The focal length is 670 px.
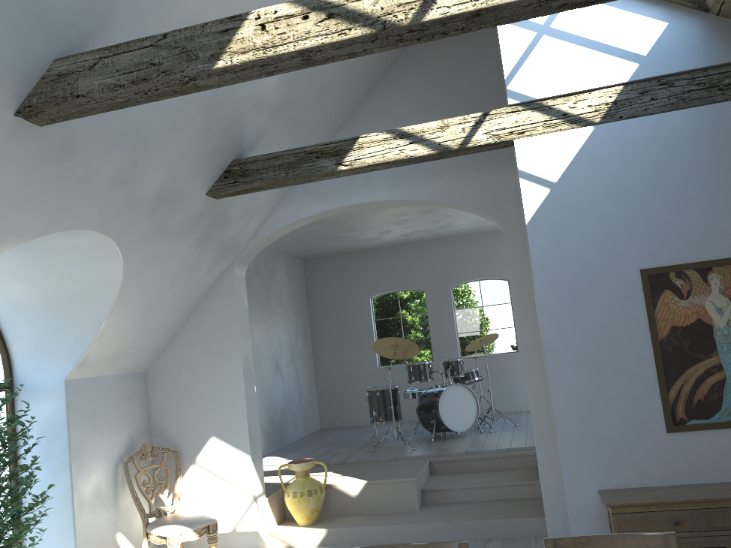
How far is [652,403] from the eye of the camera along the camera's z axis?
13.9ft

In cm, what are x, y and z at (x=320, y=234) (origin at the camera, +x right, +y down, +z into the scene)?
(-64, -56, 943)

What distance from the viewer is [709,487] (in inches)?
159

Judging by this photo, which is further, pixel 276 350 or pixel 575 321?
pixel 276 350

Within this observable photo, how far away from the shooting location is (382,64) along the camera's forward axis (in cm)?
601

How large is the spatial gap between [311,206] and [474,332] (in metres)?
5.51

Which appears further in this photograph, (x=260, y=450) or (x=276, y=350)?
(x=276, y=350)

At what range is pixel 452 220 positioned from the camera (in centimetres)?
951

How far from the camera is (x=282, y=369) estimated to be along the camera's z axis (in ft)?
33.0

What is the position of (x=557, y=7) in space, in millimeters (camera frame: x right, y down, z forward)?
(800, -1113, 2771)

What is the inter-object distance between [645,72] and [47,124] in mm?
3679

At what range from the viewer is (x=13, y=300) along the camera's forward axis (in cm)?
528

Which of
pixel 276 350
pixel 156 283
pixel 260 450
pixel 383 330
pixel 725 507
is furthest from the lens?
pixel 383 330

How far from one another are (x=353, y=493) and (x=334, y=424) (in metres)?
4.69

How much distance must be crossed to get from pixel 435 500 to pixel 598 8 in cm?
473

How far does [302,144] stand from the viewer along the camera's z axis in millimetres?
5857

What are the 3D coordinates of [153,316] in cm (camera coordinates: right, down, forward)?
(-187, 37, 586)

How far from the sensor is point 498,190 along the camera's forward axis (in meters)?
5.85

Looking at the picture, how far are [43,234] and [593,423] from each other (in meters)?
3.63

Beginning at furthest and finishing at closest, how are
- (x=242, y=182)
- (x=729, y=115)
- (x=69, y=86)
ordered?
(x=242, y=182) → (x=729, y=115) → (x=69, y=86)

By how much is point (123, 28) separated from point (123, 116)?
23.1 inches

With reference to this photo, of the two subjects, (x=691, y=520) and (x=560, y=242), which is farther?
(x=560, y=242)

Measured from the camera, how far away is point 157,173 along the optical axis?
447 cm
